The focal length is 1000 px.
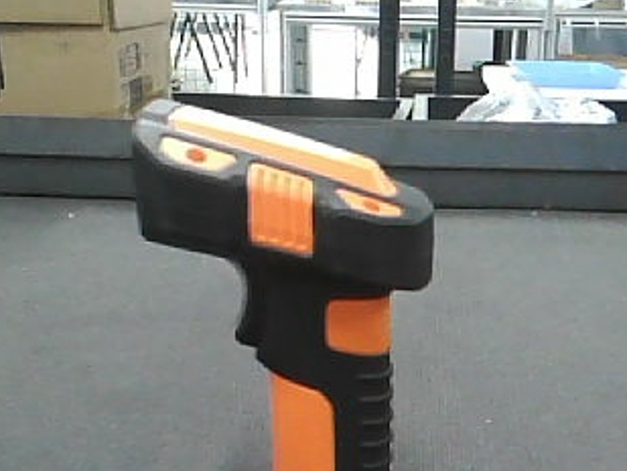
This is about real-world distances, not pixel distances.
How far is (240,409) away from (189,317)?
0.15 m

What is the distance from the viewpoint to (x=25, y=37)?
102.9 cm

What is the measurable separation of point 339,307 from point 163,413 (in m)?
0.24

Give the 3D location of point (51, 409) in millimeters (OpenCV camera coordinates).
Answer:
(-142, 95, 558)

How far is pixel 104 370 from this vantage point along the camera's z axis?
60.7 cm

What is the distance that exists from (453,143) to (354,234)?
66.2 centimetres

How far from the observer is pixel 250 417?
0.54 meters

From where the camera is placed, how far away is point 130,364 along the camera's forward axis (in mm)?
616

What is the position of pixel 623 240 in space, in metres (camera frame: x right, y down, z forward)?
(0.270, 0.004, 0.861)

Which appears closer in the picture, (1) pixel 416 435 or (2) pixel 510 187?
(1) pixel 416 435

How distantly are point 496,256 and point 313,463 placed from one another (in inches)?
19.25

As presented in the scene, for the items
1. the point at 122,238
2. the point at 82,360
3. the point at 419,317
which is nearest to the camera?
the point at 82,360

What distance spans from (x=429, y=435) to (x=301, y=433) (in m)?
0.17

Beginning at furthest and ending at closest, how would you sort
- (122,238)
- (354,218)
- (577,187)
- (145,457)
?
1. (577,187)
2. (122,238)
3. (145,457)
4. (354,218)

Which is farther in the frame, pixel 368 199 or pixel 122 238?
pixel 122 238

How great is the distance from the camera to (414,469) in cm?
48.1

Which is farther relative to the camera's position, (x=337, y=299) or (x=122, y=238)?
(x=122, y=238)

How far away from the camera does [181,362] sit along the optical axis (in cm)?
61.8

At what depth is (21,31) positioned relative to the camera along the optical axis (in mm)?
1027

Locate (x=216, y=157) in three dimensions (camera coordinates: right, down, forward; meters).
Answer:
(-0.031, -0.024, 0.326)

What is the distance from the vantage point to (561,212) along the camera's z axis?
95.5 cm

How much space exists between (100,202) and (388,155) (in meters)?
0.28

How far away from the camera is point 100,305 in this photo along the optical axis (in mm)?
717
